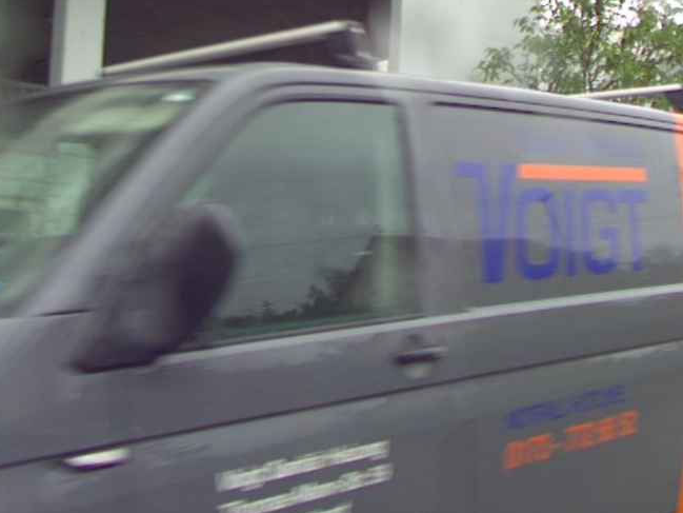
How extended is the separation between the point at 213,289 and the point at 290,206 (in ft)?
1.21

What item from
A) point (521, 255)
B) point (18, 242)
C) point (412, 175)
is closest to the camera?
point (18, 242)

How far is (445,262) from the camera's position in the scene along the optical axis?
2933 millimetres

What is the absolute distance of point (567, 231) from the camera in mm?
3383

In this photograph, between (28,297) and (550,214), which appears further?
(28,297)

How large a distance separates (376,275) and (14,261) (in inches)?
44.4

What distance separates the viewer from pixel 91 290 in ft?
12.8

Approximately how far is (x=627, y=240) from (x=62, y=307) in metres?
2.03

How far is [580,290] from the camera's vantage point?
130 inches

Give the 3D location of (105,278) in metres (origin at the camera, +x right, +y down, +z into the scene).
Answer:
(-0.92, 0.08, 3.98)

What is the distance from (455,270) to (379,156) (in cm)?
37

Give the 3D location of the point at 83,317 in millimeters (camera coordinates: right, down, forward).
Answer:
(-952, 217, 3776)

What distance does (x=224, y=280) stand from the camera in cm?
337

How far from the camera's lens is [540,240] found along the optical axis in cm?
326

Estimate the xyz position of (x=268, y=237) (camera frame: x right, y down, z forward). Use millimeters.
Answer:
(-251, -64, 3522)

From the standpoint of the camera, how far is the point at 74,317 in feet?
12.2

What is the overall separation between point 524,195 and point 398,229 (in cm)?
55

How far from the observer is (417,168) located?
2887 mm

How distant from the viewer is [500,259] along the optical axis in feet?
10.2

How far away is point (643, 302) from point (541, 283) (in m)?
0.52

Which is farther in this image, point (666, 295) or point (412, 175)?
point (666, 295)

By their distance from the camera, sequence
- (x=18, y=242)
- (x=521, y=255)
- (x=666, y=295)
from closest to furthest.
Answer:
(x=18, y=242), (x=521, y=255), (x=666, y=295)

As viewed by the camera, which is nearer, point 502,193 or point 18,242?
point 18,242
